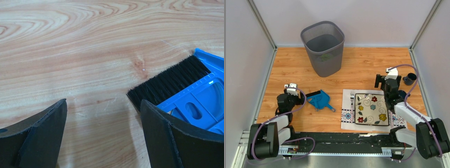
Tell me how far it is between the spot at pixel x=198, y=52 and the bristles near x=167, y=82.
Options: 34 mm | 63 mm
63 mm
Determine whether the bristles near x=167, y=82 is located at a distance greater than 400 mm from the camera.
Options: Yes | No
No
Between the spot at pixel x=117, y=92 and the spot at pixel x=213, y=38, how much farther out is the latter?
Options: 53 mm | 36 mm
36 mm
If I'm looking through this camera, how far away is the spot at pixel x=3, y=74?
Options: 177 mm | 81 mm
177 mm
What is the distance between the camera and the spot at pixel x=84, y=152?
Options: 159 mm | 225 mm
159 mm
